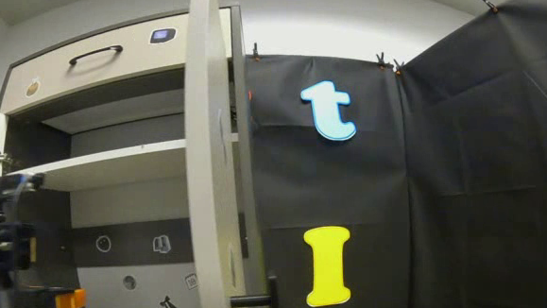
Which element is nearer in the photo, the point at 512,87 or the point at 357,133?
the point at 512,87

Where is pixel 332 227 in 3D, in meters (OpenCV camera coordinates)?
(0.217, 0.299, 1.063)

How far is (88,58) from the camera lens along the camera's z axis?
0.492 m

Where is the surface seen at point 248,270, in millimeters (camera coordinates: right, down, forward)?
(-34, 180, 384)

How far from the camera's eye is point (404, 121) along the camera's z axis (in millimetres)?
1238

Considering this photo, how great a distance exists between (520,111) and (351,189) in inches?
27.42

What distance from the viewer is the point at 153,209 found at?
0.703 metres

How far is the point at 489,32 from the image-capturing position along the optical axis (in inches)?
29.38

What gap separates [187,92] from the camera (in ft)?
0.641

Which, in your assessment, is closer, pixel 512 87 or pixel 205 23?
pixel 205 23

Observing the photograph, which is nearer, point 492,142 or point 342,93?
point 492,142

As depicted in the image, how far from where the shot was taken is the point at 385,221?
1.095 m

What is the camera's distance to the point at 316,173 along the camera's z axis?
44.00 inches

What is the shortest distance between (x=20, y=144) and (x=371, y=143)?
1.172 m

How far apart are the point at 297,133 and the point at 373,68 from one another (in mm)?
576

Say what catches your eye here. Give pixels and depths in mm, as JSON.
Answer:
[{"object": "dark handle", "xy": [94, 53], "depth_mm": 483}]

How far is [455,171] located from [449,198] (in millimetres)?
113

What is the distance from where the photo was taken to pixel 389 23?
61.91 inches
